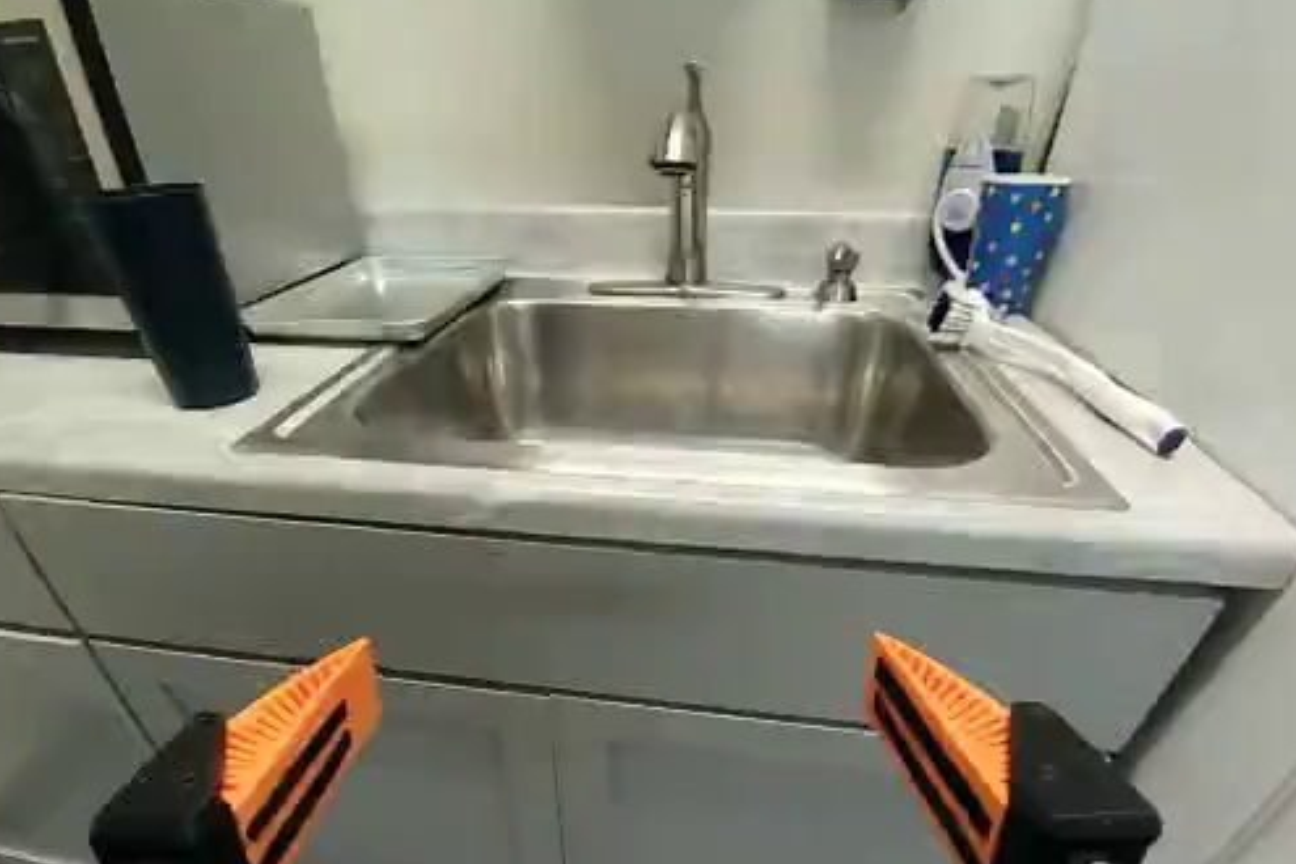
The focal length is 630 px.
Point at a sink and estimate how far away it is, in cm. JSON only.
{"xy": [658, 399], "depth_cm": 86.2}
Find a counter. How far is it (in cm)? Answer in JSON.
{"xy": [45, 446], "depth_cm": 49.4}
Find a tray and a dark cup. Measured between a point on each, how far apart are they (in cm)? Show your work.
Tray: at (378, 297), depth ~ 84.6 cm
Dark cup: at (179, 302), depth ~ 49.2 cm
Difference in the image plane ~ 13.2 cm
Depth difference = 84.6 - 49.2 = 35.4 cm
Total distance = sqrt(difference in the image plane**2 + depth difference**2) = sqrt(13.2**2 + 35.4**2) = 37.8 cm
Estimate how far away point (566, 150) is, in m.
0.869
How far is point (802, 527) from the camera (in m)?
0.409
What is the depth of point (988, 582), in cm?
41.1
